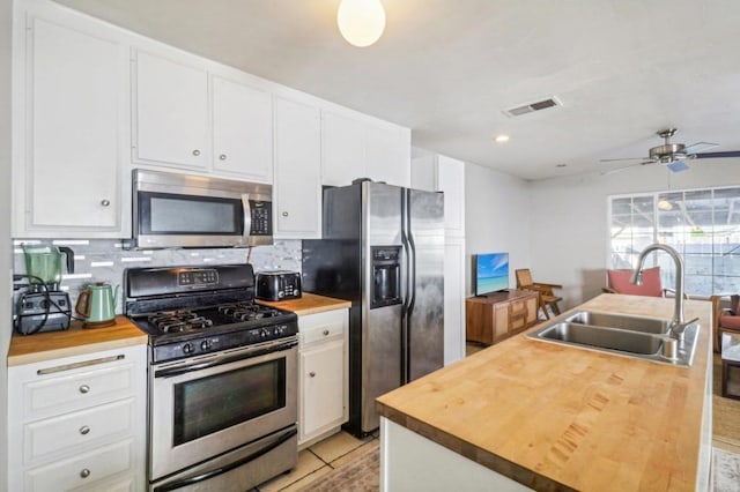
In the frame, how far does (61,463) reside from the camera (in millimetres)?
1441

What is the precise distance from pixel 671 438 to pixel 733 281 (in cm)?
582

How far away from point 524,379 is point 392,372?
1570mm

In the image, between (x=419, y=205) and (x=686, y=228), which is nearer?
(x=419, y=205)

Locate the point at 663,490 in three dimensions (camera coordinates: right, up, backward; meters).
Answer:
(0.54, -0.45, -0.67)

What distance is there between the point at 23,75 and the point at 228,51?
3.16 feet

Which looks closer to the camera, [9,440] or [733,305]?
[9,440]

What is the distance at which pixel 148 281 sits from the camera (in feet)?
6.94

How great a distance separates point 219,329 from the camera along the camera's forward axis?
1806 mm

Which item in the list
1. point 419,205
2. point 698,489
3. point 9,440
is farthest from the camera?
point 419,205

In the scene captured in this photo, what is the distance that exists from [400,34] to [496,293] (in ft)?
13.4

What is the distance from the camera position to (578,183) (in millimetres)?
6129

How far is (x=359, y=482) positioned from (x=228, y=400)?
875 millimetres

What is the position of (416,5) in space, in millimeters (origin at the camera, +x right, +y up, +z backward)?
(220, 1133, -1693)

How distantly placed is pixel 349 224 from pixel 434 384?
1.60 m

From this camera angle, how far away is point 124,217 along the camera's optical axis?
1.94m

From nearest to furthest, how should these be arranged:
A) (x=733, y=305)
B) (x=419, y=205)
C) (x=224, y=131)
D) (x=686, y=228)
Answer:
(x=224, y=131) < (x=419, y=205) < (x=733, y=305) < (x=686, y=228)

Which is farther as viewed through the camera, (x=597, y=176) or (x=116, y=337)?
(x=597, y=176)

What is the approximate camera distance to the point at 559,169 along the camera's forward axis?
5.64 meters

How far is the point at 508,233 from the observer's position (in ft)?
19.9

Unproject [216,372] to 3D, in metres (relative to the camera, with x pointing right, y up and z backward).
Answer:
(-0.76, -0.63, -1.80)

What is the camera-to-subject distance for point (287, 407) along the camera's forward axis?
2.09 metres

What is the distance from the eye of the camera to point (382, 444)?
1.03m
